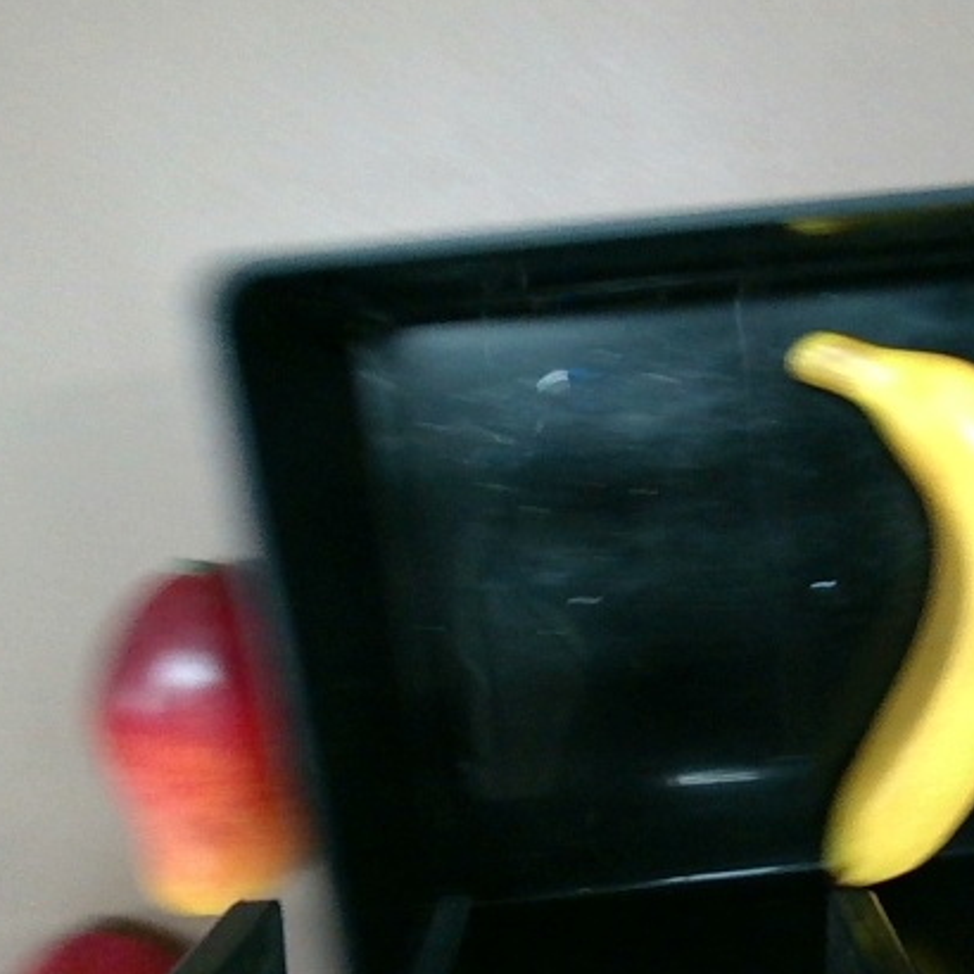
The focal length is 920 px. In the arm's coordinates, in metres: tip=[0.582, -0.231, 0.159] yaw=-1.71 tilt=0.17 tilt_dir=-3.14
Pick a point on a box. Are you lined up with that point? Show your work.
Box: at (804, 654)
Where the gripper would land: (578, 624)
Offset right in the picture ~ 0.081 m
Offset up in the picture ~ -0.014 m
Picture right, in the arm's axes = (cos(yaw), sin(yaw)) = (cos(-1.71), sin(-1.71)) = (-0.139, -0.990)
Picture up, in the arm's axes = (-sin(yaw), cos(yaw)) = (0.990, -0.139)
Move = offset right * picture right + offset up * picture up = 0.081 * (-0.139, -0.990) + (-0.014) * (0.990, -0.139) = (-0.025, -0.078) m
New position = tip + move = (0.582, -0.231) + (-0.025, -0.078) = (0.557, -0.309) m
Length of the move = sqrt((-0.025)**2 + (-0.078)**2) = 0.082 m
Lined up (within 0.02 m)? 0.082 >= 0.02, so no
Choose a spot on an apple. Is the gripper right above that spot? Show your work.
Apple: at (198, 737)
Where the gripper would land: (578, 624)
Offset right in the picture ~ -0.113 m
Offset up in the picture ~ -0.014 m
Picture right, in the arm's axes = (cos(yaw), sin(yaw)) = (cos(-1.71), sin(-1.71)) = (-0.139, -0.990)
Picture up, in the arm's axes = (-sin(yaw), cos(yaw)) = (0.990, -0.139)
Move = offset right * picture right + offset up * picture up = -0.113 * (-0.139, -0.990) + (-0.014) * (0.990, -0.139) = (0.002, 0.114) m
New position = tip + move = (0.582, -0.231) + (0.002, 0.114) = (0.584, -0.117) m
Length of the move = sqrt(0.002**2 + 0.114**2) = 0.114 m
Lined up (within 0.02 m)? 0.114 >= 0.02, so no
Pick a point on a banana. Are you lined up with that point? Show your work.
Banana: at (958, 618)
Where the gripper would land: (578, 624)
Offset right in the picture ~ 0.124 m
Offset up in the picture ~ 0.008 m
Picture right, in the arm's axes = (cos(yaw), sin(yaw)) = (cos(-1.71), sin(-1.71)) = (-0.139, -0.990)
Picture up, in the arm's axes = (-sin(yaw), cos(yaw)) = (0.990, -0.139)
Move = offset right * picture right + offset up * picture up = 0.124 * (-0.139, -0.990) + 0.008 * (0.990, -0.139) = (-0.009, -0.124) m
New position = tip + move = (0.582, -0.231) + (-0.009, -0.124) = (0.573, -0.355) m
Length of the move = sqrt((-0.009)**2 + (-0.124)**2) = 0.124 m
Lined up (within 0.02 m)? 0.124 >= 0.02, so no
